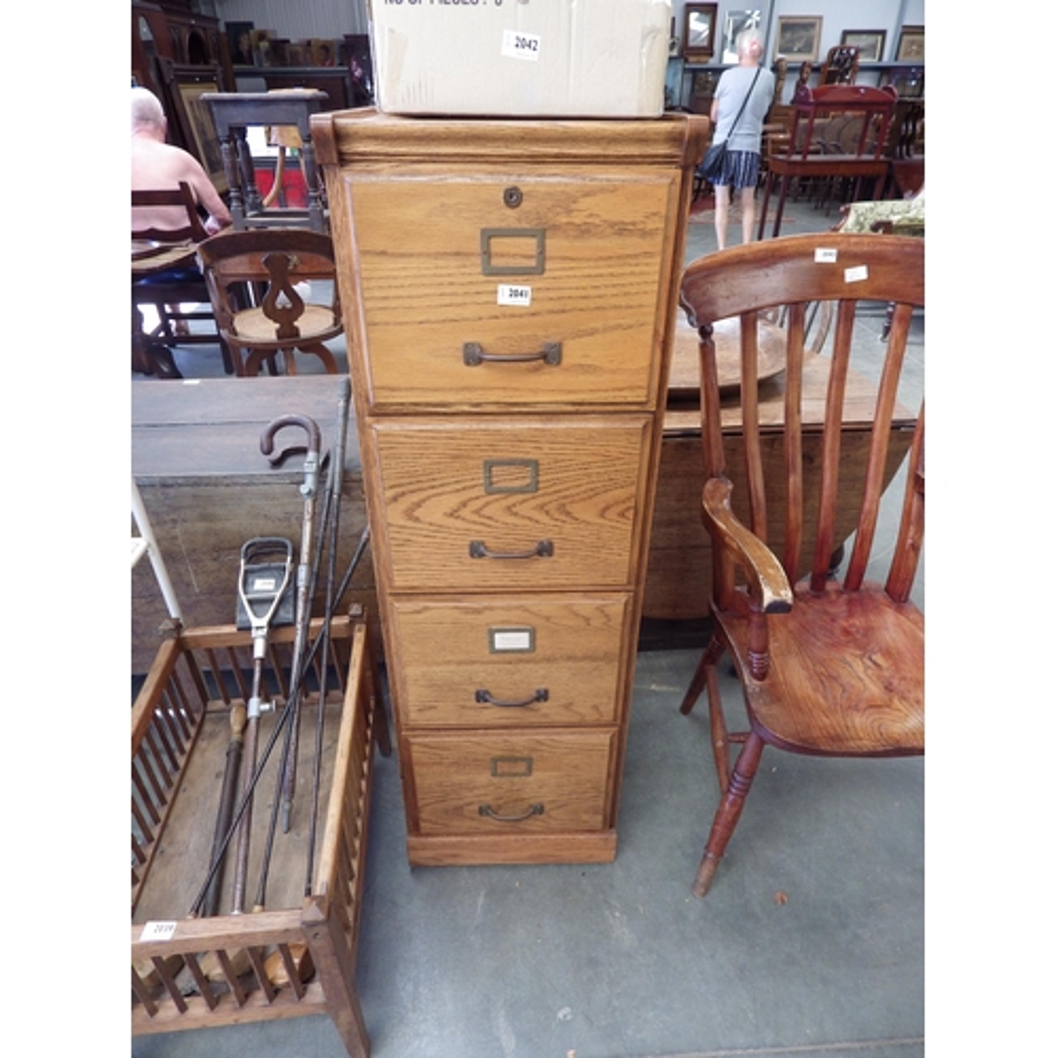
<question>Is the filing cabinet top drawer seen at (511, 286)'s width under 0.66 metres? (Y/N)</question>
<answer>Y.</answer>
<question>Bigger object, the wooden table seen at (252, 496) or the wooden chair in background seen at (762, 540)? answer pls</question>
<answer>The wooden table.</answer>
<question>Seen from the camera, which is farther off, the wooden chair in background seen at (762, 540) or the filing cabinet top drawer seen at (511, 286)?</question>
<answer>The wooden chair in background.</answer>
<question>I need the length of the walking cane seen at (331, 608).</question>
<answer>Around 0.95 metres.</answer>
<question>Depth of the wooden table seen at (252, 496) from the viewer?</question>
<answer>Around 1.64 metres.</answer>
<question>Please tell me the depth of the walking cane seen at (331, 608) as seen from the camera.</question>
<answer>Around 1.59 metres.</answer>
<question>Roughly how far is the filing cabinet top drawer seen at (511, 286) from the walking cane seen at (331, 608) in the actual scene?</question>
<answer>Around 0.78 metres.</answer>
